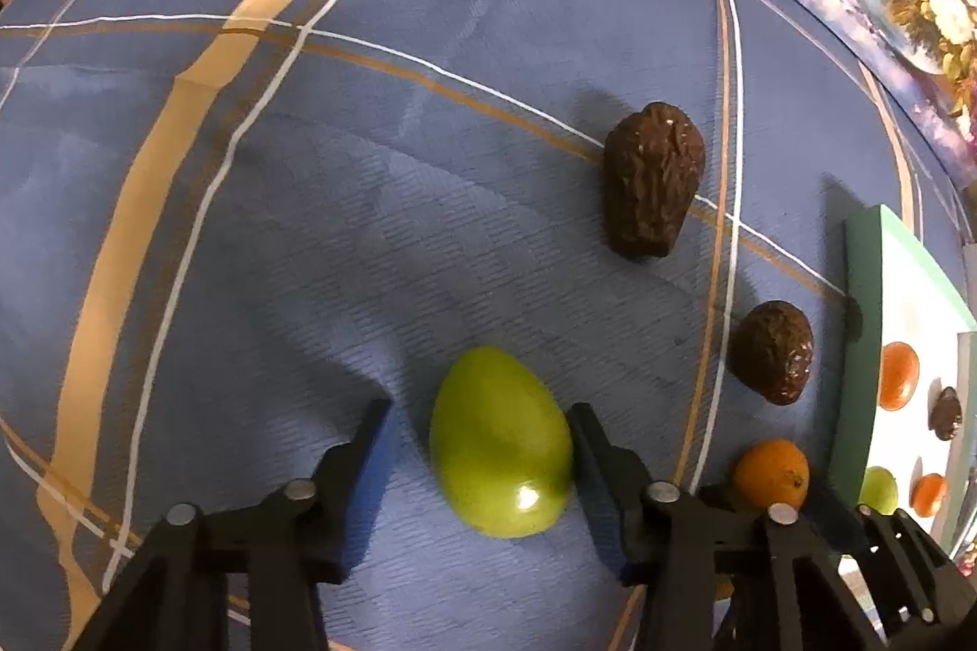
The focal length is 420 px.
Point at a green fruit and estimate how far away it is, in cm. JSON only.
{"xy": [502, 443], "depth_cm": 9.9}
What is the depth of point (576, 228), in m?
0.141
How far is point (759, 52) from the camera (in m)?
0.182
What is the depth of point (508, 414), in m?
0.102
